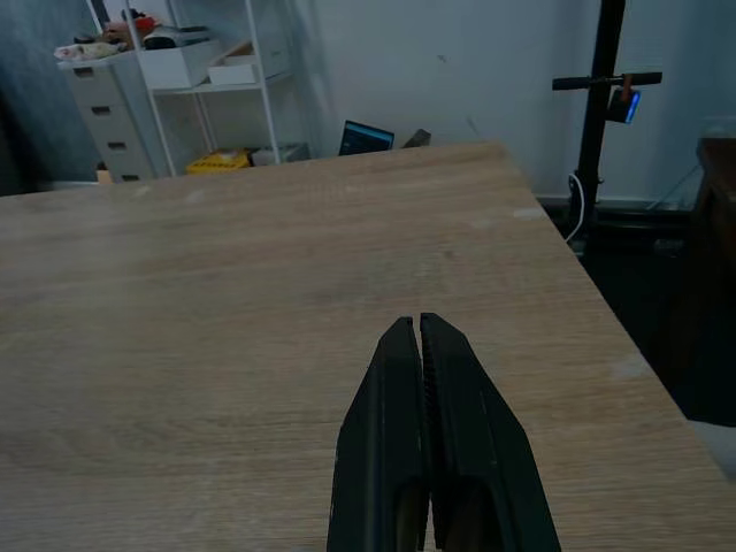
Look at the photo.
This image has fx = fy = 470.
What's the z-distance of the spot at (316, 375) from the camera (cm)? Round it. Approximately 27 centimetres.
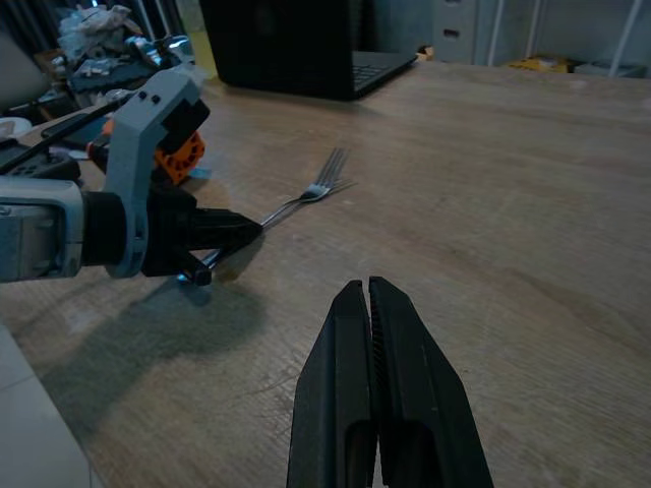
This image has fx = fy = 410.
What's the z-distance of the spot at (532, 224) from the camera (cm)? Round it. Approximately 31 centimetres.
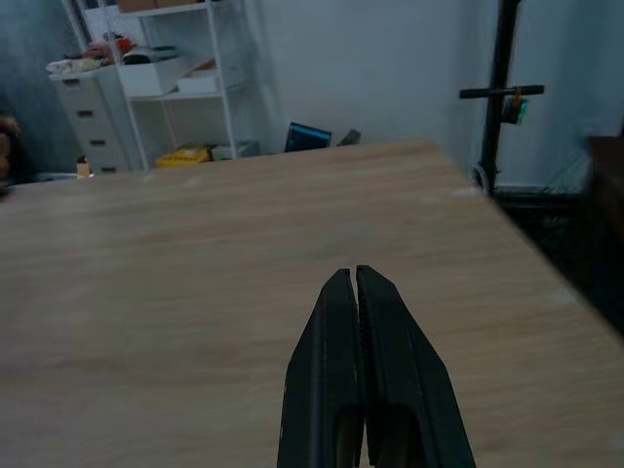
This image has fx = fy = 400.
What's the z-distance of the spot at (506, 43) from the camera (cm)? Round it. Approximately 130 centimetres.
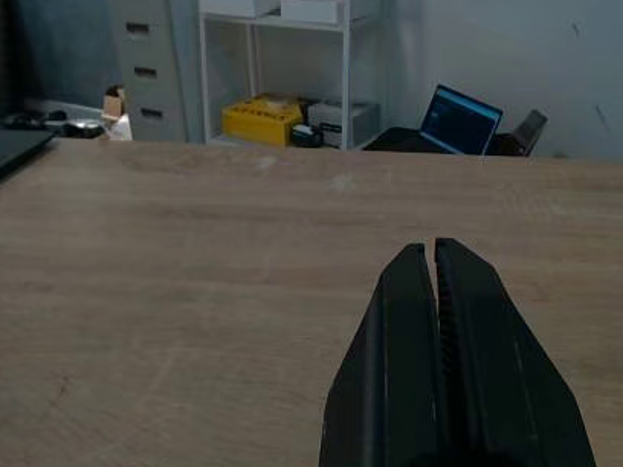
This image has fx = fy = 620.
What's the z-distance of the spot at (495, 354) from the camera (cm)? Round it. Approximately 8 centimetres.
